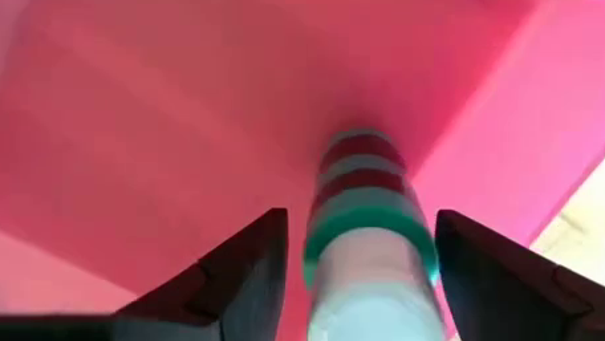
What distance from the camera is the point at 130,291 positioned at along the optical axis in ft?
0.674

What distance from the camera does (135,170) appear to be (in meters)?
0.184

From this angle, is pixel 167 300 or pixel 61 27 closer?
pixel 167 300

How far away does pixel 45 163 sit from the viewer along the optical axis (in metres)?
0.185

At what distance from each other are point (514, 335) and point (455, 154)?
114mm

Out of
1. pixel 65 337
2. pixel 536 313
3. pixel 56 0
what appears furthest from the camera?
pixel 56 0

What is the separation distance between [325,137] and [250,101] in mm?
33

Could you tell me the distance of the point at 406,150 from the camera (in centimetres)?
17.5

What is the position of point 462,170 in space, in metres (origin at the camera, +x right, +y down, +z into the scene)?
(0.067, 0.000, 0.177)

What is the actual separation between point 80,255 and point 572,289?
0.197 m

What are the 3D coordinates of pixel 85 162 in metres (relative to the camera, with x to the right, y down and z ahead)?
(-0.090, -0.003, 0.184)

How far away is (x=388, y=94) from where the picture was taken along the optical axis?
16.7cm

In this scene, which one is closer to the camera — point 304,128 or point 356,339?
point 356,339

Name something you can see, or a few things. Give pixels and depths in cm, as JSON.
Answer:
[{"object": "green-banded paint bottle", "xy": [366, 277], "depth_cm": 7.6}, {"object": "pink-red tray", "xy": [169, 118], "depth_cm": 17.5}]

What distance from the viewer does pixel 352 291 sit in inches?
2.94

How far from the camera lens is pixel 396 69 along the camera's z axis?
0.164 m

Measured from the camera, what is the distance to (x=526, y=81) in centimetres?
16.3

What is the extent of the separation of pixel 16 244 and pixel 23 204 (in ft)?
0.068
